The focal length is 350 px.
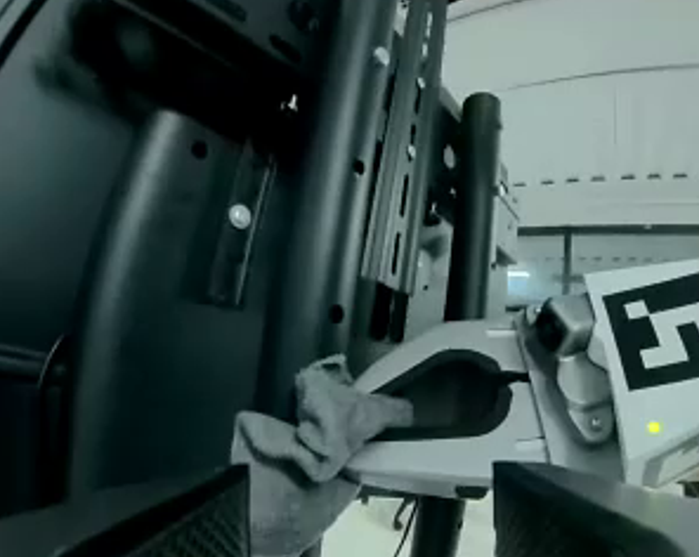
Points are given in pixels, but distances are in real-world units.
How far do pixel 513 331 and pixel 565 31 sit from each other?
1800 mm

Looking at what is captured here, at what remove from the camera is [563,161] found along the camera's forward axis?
2772mm

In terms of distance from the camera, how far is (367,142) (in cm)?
22.1

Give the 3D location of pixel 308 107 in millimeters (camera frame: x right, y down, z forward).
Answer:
(-29, -118, 235)

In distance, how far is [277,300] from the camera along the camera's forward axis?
198mm

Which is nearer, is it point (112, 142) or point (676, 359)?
point (676, 359)

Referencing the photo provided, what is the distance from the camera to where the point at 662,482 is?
4.30 inches

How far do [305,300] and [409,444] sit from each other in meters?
0.091

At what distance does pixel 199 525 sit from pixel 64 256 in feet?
0.754

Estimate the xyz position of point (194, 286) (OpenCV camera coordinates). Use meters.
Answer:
(-0.111, 0.005, 0.247)

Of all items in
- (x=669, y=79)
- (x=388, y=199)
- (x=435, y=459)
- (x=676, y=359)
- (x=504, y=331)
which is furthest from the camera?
(x=669, y=79)

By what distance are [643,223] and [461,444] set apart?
155.83 inches

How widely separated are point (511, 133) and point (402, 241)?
2.829 m

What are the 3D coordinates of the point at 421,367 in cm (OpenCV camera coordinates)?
(3.8, 4.7, 18.2)

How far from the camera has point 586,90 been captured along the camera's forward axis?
62.30 inches

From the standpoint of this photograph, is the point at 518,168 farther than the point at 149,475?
Yes

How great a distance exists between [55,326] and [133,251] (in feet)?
0.245

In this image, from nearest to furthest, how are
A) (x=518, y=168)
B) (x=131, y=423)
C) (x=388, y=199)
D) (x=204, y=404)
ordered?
(x=131, y=423), (x=204, y=404), (x=388, y=199), (x=518, y=168)

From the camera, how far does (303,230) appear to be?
204mm

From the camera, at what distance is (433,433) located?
15.3 centimetres

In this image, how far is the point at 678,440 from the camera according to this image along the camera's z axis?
89 millimetres

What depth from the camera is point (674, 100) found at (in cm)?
168.7

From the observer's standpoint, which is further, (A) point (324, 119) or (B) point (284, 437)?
(A) point (324, 119)
